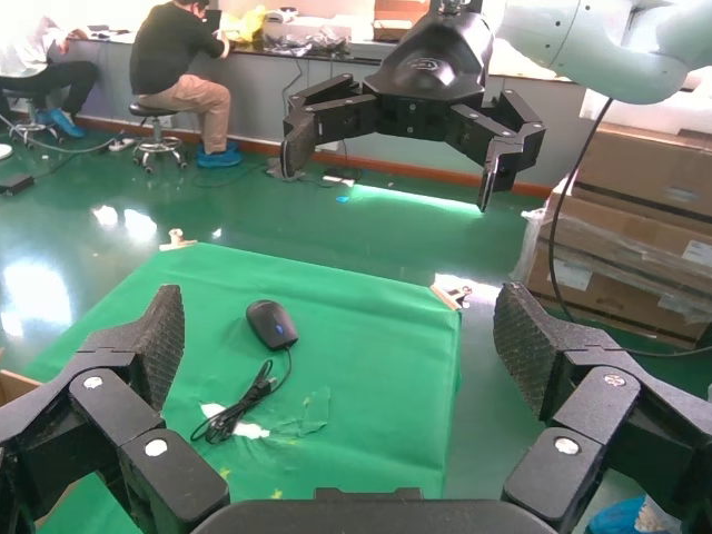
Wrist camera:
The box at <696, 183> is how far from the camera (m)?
1.628
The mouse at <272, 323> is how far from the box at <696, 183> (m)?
1.675
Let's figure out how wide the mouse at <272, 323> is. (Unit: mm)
60
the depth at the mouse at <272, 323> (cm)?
74.7
